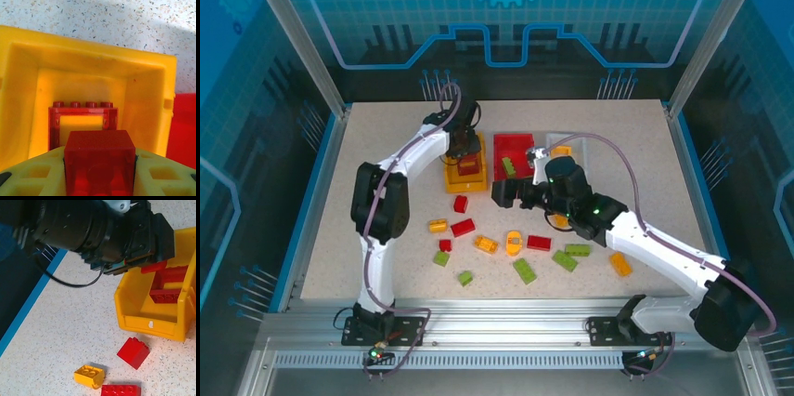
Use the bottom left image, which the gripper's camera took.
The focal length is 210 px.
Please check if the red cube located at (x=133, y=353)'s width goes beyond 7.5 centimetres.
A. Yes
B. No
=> B.
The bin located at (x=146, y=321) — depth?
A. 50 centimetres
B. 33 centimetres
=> B.
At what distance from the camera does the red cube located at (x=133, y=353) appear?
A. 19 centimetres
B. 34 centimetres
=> B.
